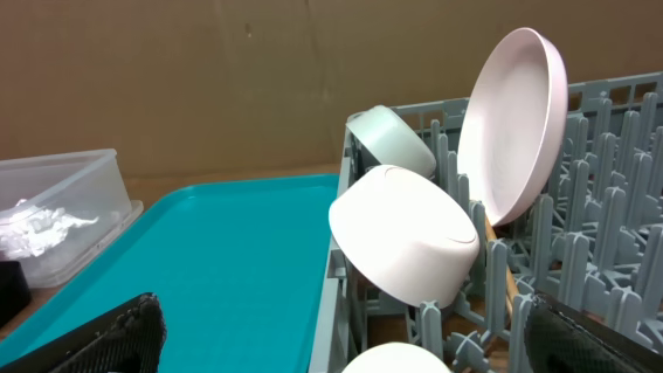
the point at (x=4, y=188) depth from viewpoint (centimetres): 62
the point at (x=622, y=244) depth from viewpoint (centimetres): 32
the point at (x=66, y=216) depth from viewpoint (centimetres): 47
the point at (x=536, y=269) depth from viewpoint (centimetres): 32
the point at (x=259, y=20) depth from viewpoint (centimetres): 57
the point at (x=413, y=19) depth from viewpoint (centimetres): 53
